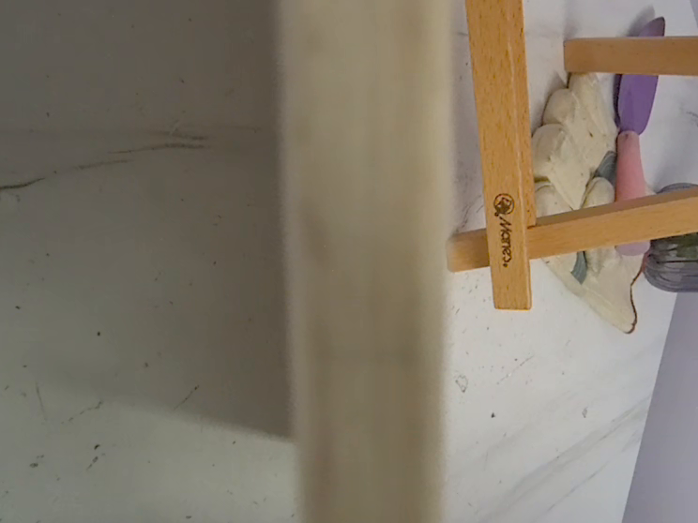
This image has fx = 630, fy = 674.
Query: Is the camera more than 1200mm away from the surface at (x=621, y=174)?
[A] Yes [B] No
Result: B
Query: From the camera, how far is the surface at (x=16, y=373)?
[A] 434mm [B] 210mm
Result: B
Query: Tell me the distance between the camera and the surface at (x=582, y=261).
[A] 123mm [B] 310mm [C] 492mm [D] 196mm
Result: C
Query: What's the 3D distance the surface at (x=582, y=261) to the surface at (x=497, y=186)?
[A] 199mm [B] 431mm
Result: A
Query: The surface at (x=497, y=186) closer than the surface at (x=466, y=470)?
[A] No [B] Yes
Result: B
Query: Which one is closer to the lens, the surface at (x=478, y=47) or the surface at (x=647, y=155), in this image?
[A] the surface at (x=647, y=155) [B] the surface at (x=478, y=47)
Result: B
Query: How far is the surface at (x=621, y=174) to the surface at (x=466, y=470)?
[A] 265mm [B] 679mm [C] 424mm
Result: A
